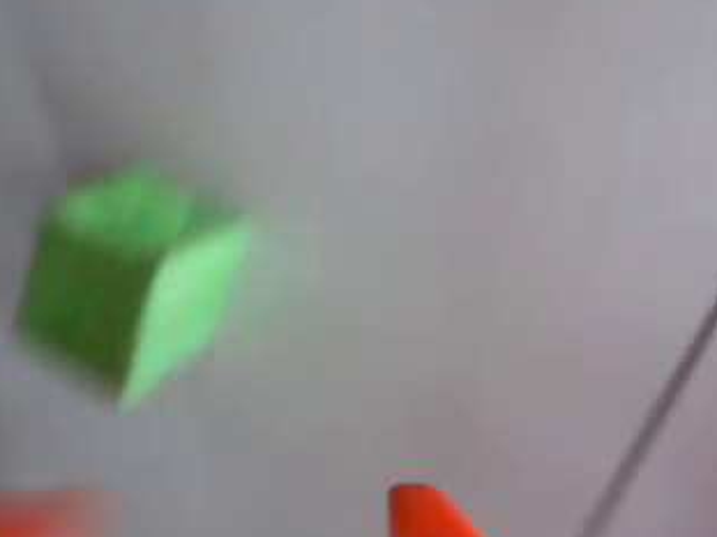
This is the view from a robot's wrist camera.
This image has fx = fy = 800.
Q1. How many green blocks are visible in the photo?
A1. There is one green block visible.

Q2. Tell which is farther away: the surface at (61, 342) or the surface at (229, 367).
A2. surface at (229, 367)

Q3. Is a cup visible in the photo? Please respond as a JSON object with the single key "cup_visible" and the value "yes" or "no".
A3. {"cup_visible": "no"}

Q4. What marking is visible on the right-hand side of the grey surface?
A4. A thin, dark, diagonal line is visible there.

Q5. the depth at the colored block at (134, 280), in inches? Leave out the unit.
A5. 6.7

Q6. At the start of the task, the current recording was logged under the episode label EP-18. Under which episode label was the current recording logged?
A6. The recording was logged under the episode label EP-18.

